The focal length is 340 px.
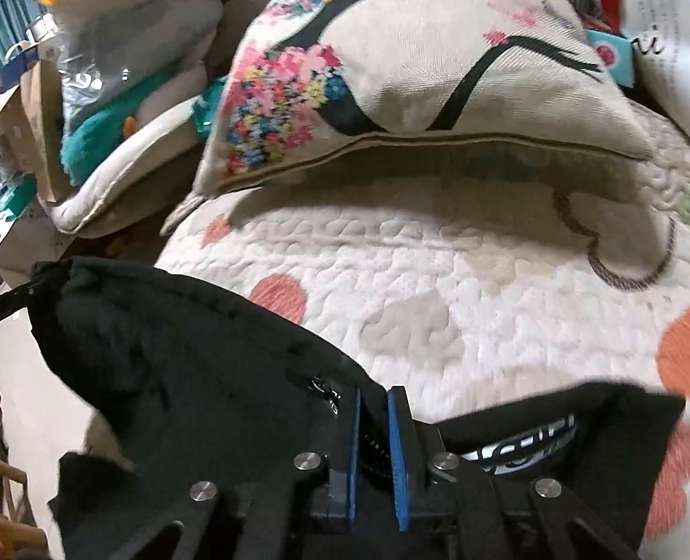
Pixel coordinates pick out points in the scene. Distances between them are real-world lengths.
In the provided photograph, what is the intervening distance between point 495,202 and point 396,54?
131mm

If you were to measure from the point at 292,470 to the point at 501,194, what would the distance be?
236mm

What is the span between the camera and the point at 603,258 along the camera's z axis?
19.0 cm

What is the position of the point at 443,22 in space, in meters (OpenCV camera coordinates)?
(0.053, -0.153, 0.147)

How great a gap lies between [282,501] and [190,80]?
0.68m

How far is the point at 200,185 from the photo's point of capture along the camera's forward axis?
292mm

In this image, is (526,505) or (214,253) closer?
(526,505)

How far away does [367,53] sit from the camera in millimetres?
173

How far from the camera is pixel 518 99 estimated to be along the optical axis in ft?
0.46

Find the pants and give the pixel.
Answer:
[198,368]

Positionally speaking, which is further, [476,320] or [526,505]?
[476,320]

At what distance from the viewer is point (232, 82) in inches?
9.24

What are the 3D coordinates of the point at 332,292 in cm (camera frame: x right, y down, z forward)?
(-0.9, 1.0, 25.3)

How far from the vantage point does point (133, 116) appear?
449mm

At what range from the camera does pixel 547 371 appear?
173mm

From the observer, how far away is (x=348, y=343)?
0.750 ft

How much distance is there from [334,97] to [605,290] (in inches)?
8.90

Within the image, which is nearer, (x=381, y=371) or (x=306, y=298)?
(x=381, y=371)

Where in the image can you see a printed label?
(526,447)
